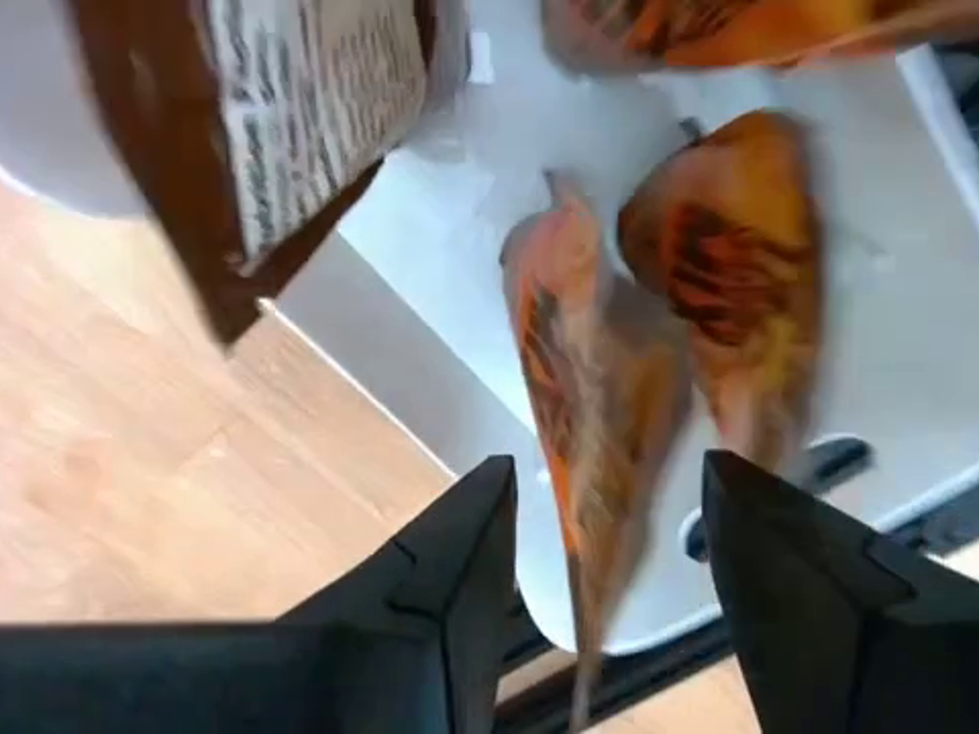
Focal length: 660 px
[request] In its own camera frame, must the tool tip rise or drop to point straight at the orange-brown taco seasoning packet at (262, 94)?
[reply] up
[request] Which side would I find the orange-brown taco seasoning packet at (262, 94) on relative to my fingers, left or right?
[reply] left
